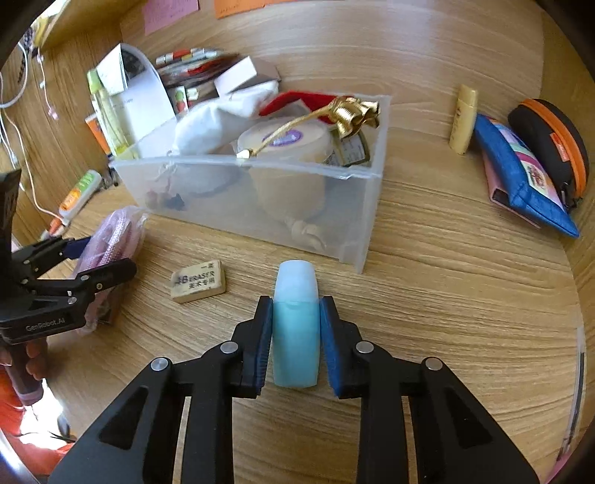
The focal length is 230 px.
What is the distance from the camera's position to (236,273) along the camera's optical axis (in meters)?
0.162

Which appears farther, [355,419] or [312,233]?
[312,233]

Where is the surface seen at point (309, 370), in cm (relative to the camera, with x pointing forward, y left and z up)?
(10.1, -0.7, -6.0)

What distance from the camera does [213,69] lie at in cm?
24.5

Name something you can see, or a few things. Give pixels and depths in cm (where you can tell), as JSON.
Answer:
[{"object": "white cloth pouch", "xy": [208, 130], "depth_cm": 16.5}, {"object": "round cream container", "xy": [290, 149], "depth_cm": 13.6}, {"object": "gold ribbon", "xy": [353, 112], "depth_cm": 12.2}, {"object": "clear plastic box", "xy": [364, 209]}, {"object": "small yellow bottle", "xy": [463, 119], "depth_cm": 20.6}, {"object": "beige eraser", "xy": [199, 286], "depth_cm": 14.5}]

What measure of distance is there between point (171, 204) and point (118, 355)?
0.141 meters

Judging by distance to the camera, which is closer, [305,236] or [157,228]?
[305,236]

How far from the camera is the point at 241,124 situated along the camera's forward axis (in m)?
0.167

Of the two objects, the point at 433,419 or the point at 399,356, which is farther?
the point at 399,356

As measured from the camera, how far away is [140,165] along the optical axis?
0.151 metres

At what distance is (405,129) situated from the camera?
29.4 centimetres

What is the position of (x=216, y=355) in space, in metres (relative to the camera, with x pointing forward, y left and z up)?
(0.071, 0.027, -0.038)

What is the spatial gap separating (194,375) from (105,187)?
41.4 centimetres

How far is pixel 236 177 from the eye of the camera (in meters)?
0.127

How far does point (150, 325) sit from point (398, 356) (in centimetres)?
16.9

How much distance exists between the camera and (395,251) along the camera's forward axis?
6.23 inches

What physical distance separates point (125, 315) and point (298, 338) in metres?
0.147

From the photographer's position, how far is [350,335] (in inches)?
3.34
